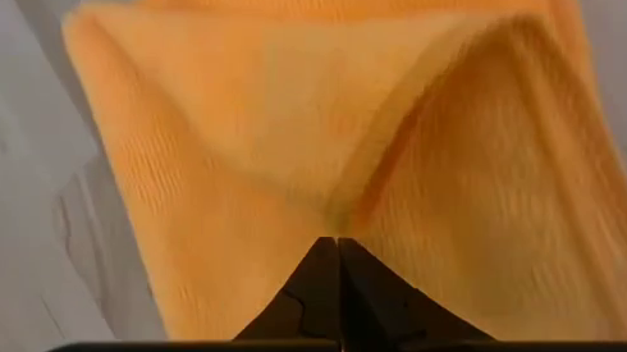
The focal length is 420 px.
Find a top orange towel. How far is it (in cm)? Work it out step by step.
Location: (341, 91)
Endpoints: (105, 144), (611, 144)
Size in the image = 611 − 105 = 506 px
Physical size ≈ 16.1 cm
Distance = focal length × physical size / size in the image = 420 × 16.1 / 506 = 13.4 cm
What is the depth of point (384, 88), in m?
0.120
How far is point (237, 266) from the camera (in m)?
0.147
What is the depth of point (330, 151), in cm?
12.9
